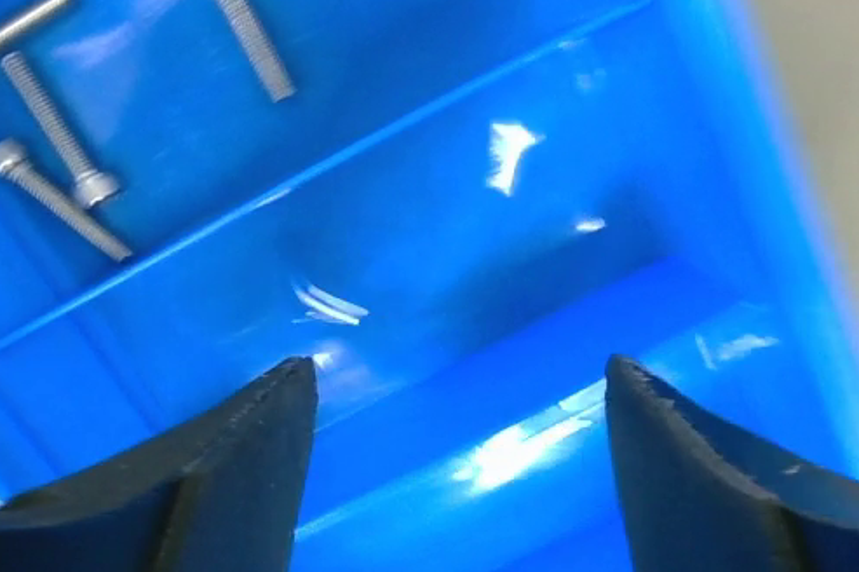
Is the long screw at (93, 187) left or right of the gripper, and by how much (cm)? left 10.9 cm
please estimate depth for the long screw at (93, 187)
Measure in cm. approximately 20.2 cm
